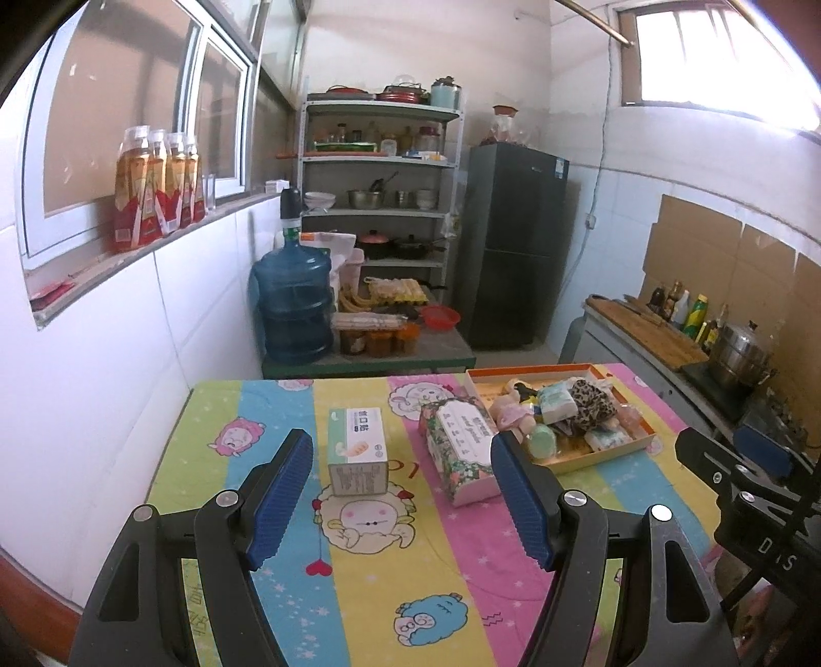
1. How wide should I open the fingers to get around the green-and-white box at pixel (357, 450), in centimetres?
6.5 centimetres
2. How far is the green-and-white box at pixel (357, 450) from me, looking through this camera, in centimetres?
About 33.7 centimetres from the camera.
